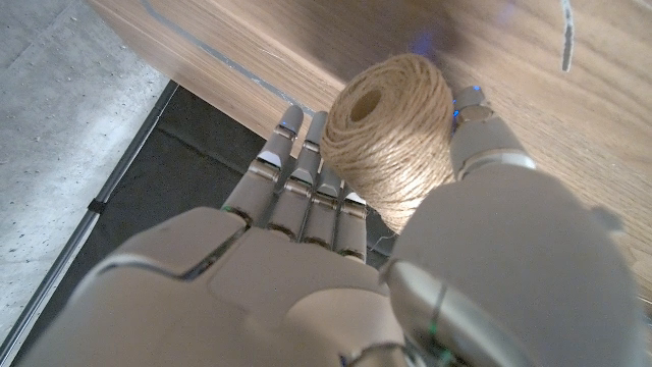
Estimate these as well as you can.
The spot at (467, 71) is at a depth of 5.5 inches.
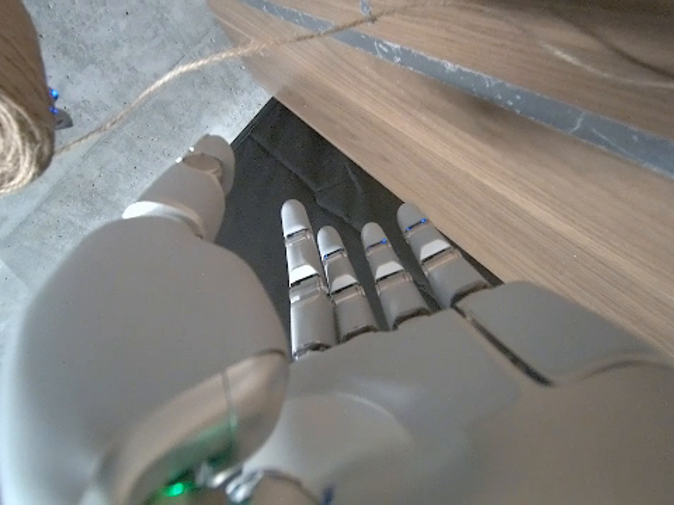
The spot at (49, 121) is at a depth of 5.2 inches.
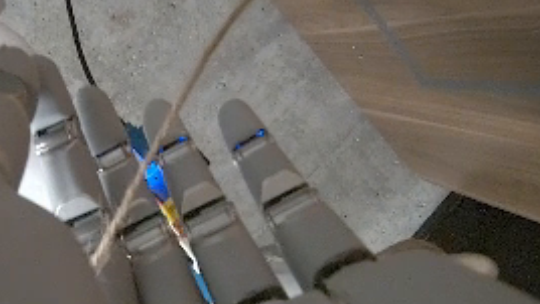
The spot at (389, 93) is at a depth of 30.1 inches.
